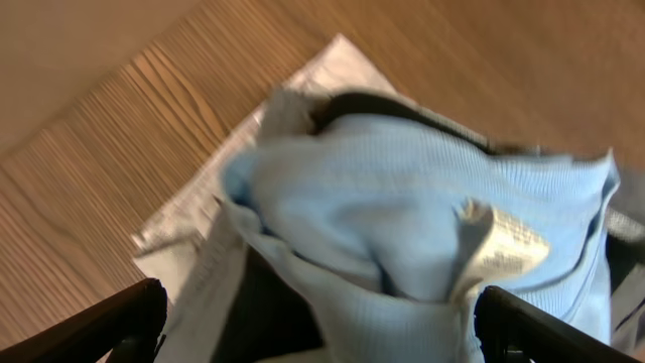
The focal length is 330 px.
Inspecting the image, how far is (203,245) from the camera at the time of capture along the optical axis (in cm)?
25.5

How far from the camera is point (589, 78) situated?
0.302 meters

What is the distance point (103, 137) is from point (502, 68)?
36.8 centimetres

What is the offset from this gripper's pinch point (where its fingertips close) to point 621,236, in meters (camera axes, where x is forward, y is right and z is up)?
(0.096, 0.177, 0.002)

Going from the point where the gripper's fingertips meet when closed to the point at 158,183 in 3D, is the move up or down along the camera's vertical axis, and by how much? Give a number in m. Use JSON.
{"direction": "up", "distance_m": 0.033}

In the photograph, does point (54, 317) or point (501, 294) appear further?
point (54, 317)

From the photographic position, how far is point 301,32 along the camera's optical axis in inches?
11.87

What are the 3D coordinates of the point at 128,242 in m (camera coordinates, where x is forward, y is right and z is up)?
(0.279, -0.168, -0.051)

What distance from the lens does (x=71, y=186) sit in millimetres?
284

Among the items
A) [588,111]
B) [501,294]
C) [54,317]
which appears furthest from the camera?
[588,111]

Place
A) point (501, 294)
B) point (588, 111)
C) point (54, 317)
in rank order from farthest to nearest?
point (588, 111) > point (54, 317) > point (501, 294)

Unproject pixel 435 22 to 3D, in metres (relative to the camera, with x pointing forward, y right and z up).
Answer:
(0.305, 0.105, 0.150)

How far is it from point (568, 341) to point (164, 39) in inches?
13.63

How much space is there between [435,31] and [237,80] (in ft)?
0.621

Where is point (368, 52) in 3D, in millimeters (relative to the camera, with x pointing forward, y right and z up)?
(301, 41, 119)

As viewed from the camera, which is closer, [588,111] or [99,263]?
[99,263]

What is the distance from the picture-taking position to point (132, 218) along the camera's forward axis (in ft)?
0.924

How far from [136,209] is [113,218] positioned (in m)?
0.021

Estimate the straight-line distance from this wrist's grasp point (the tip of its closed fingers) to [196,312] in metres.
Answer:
0.180

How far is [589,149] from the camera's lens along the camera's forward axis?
29.6cm

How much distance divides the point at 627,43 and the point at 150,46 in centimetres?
44.5

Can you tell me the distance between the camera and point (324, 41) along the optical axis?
30.1cm

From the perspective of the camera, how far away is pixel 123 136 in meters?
0.289

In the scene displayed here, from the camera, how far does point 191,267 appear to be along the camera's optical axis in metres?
0.253

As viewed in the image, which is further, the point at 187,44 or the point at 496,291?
the point at 187,44

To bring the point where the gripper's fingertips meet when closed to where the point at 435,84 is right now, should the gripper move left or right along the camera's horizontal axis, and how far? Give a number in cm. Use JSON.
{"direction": "right", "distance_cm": 10.4}

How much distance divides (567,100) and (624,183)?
0.090m
